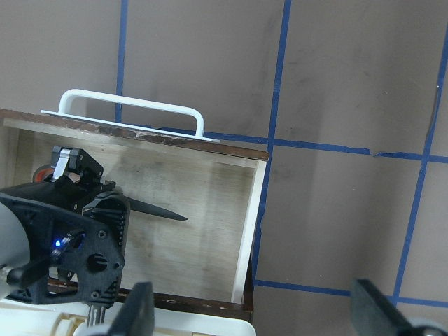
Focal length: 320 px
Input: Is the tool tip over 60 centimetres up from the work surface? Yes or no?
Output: no
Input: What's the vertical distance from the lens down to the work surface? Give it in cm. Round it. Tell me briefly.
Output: It's 51 centimetres up.
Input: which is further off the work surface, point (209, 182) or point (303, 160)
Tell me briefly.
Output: Point (209, 182) is higher.
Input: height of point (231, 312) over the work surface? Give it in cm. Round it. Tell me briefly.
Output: It's 21 centimetres up.
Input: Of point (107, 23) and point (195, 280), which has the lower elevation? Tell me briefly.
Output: It's point (107, 23).
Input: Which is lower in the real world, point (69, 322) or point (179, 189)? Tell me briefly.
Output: It's point (179, 189).
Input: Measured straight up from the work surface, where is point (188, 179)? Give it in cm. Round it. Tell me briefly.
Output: It's 12 centimetres up.
